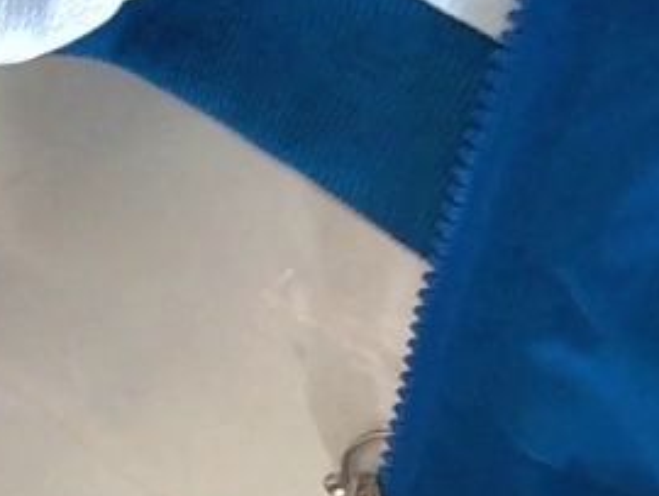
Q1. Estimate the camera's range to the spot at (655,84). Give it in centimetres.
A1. 13.9 cm.

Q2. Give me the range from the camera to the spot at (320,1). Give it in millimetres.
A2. 182 mm.

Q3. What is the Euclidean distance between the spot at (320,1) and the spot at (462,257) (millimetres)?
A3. 58 mm.

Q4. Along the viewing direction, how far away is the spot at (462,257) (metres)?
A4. 0.160 m.

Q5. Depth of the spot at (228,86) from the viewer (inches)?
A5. 7.7 in.

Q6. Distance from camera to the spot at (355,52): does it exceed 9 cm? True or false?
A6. True.

